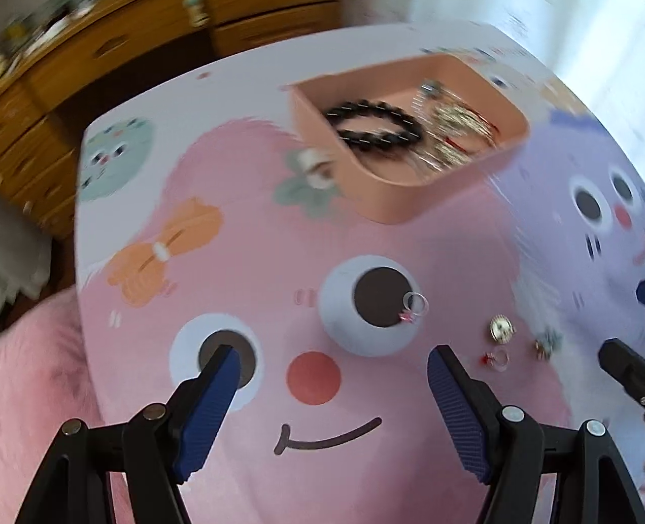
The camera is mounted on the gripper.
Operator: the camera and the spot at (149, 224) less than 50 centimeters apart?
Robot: Yes
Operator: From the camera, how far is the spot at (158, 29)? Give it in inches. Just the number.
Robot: 20.1
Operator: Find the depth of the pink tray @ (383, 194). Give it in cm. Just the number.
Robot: 19.4
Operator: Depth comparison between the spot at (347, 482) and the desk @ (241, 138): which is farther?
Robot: desk @ (241, 138)
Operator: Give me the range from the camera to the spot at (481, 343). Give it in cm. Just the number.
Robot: 19.1
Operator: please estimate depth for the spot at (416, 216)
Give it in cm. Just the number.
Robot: 22.8
